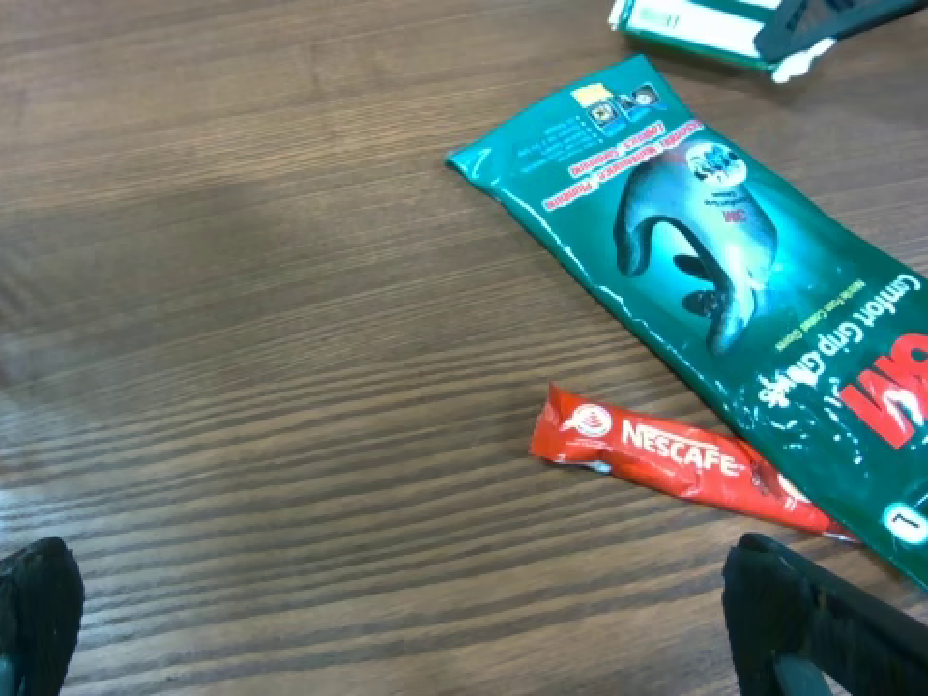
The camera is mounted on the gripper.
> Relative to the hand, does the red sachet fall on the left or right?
right
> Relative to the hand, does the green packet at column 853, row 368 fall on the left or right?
right
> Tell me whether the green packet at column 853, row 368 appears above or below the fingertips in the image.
above
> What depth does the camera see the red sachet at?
approximately 0.244 m
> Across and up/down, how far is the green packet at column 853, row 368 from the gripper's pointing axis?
0.190 m to the right; 0.051 m down
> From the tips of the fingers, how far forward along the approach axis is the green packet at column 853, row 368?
approximately 0.163 m
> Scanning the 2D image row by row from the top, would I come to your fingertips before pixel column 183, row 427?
no
